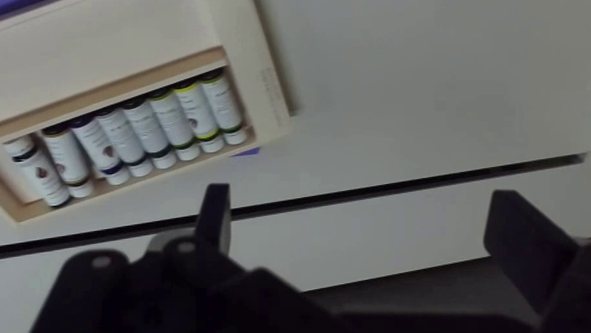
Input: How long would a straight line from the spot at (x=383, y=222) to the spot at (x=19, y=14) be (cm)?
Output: Close to 45.3 cm.
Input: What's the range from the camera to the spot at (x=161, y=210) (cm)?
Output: 51.4 cm or so.
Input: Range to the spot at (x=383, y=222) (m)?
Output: Somewhere near 0.610 m.
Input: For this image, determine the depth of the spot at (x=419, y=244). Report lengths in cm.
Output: Around 65.4 cm.
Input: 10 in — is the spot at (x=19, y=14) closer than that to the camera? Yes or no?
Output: no
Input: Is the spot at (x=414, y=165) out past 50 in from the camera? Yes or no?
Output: no
